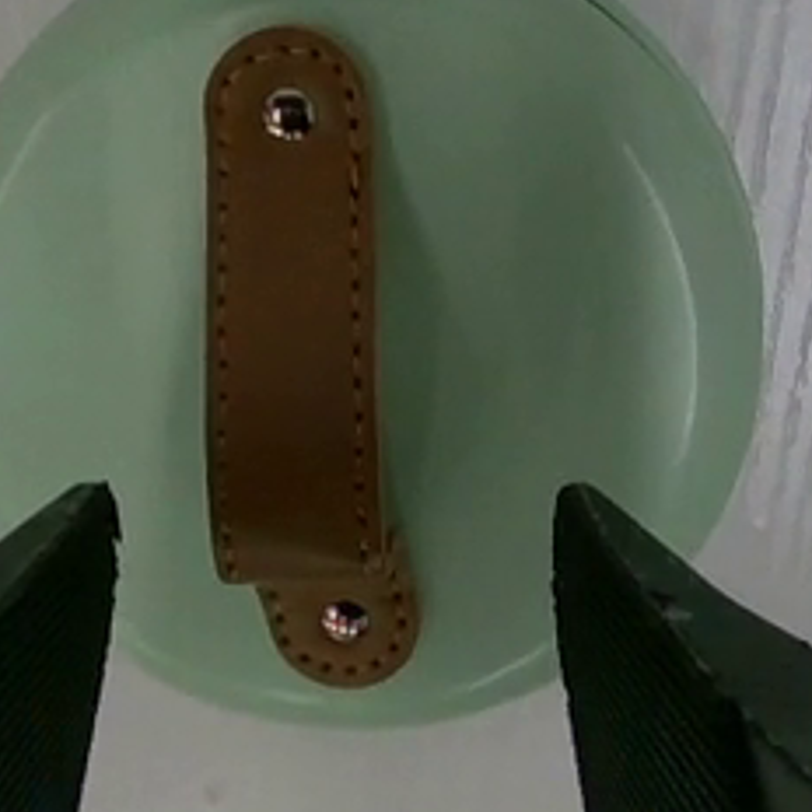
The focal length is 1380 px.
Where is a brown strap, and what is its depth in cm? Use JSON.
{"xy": [295, 463], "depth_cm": 14.9}
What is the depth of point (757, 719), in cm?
8.4
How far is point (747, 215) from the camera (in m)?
0.171
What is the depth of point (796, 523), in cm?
18.9
